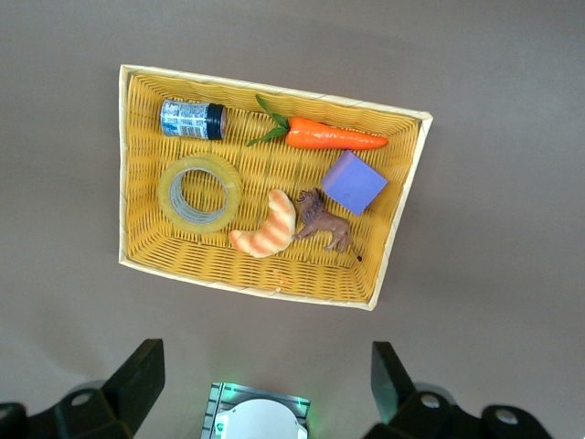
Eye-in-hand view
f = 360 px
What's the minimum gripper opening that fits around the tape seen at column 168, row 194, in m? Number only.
0.115
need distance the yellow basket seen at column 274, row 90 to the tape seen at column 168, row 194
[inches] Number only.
8.0
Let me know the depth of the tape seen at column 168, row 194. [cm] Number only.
48.8
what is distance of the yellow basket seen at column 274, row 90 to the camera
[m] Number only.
0.429
